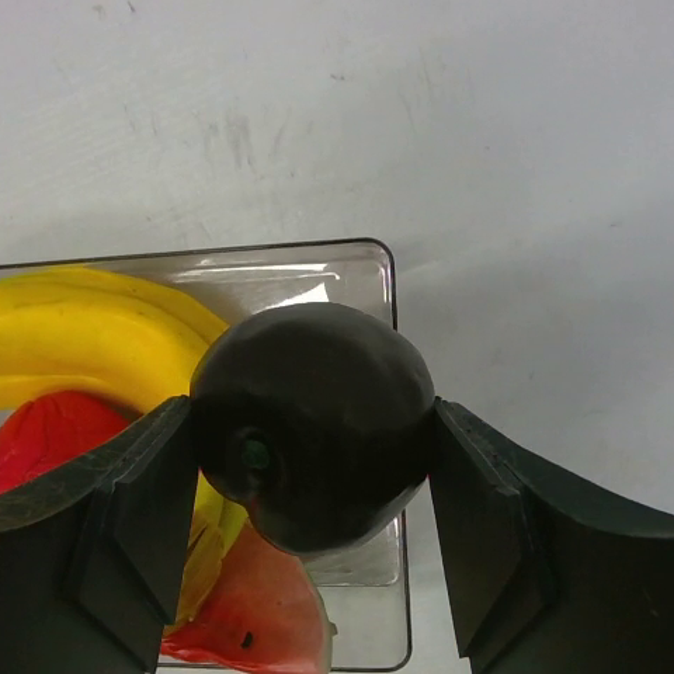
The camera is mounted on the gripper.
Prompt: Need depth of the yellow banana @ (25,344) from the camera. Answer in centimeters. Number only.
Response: 20.1

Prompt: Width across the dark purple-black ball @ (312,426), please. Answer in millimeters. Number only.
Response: 59

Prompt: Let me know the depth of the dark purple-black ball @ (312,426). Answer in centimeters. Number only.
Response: 11.8

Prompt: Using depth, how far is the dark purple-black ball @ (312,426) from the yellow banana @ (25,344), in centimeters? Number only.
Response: 13.5

